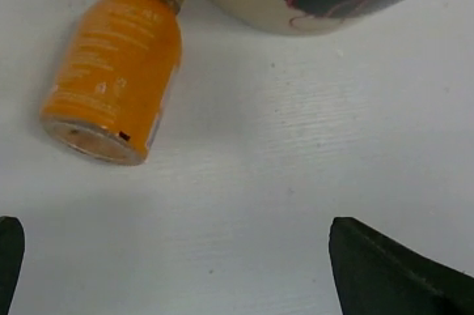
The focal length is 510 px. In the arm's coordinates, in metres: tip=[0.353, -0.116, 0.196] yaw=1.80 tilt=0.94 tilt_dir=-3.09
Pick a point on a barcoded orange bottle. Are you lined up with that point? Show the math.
Barcoded orange bottle: at (102, 109)
Going straight down, the gripper lands at: (119, 207)
Offset right in the image ~ -0.016 m
Offset up in the image ~ 0.052 m
Image right, in the arm's axes = (cos(yaw), sin(yaw)) = (cos(1.80), sin(1.80)) = (-0.227, 0.974)
Image up, in the arm's axes = (-sin(yaw), cos(yaw)) = (-0.974, -0.227)
Move = offset right * image right + offset up * image up = -0.016 * (-0.227, 0.974) + 0.052 * (-0.974, -0.227) = (-0.047, -0.027) m
New position = tip + move = (0.353, -0.116) + (-0.047, -0.027) = (0.306, -0.143) m
Length of the move = sqrt((-0.047)**2 + (-0.027)**2) = 0.054 m
Lined up (within 0.02 m)? 0.054 >= 0.02, so no
